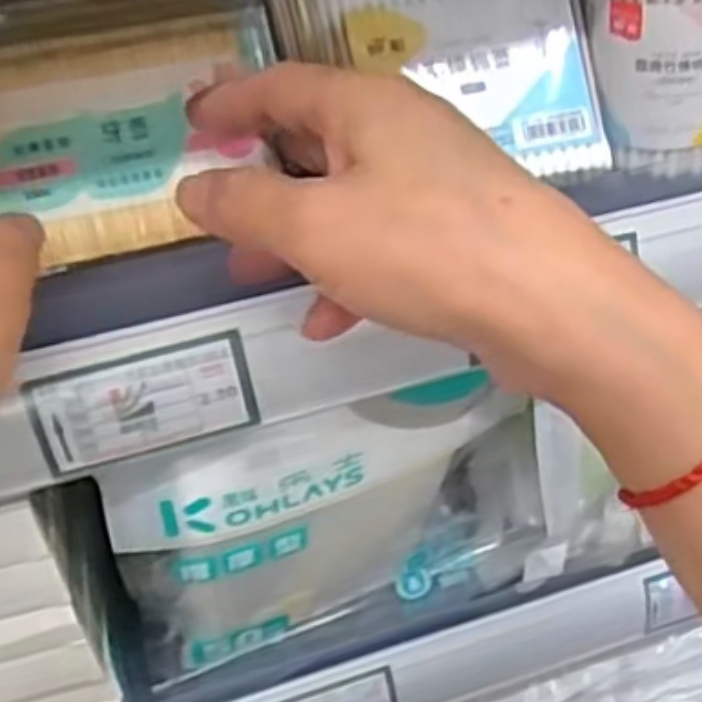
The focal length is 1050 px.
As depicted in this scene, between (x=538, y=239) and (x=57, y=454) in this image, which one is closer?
(x=538, y=239)

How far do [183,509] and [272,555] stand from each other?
4.7cm

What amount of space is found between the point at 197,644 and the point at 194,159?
20.7cm

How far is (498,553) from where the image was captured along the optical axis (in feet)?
1.661

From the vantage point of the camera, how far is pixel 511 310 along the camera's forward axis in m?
0.226

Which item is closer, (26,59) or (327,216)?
(327,216)

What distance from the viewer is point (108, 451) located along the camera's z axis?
0.335 metres

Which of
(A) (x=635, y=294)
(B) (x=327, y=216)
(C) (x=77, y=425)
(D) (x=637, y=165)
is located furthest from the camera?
(D) (x=637, y=165)

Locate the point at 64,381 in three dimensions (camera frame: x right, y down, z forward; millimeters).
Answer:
(-84, 9, 322)

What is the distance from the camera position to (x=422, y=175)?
23.8cm

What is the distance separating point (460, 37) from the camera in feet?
1.128

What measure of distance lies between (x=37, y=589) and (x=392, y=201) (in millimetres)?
207

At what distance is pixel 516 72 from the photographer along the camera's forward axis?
343 millimetres

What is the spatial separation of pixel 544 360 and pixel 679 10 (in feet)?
0.522

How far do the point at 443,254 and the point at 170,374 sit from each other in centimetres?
12.7

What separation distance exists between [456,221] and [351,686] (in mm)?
294

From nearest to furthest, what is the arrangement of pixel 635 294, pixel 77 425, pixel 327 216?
pixel 635 294
pixel 327 216
pixel 77 425

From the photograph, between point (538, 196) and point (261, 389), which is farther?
point (261, 389)

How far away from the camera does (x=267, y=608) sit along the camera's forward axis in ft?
1.459

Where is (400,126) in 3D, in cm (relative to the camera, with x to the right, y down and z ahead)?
(1.2, -5.3, 24.9)

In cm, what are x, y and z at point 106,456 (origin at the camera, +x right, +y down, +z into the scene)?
(-7.5, 3.3, 33.6)

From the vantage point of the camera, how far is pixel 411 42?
34.4cm

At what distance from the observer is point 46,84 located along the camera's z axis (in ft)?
1.155
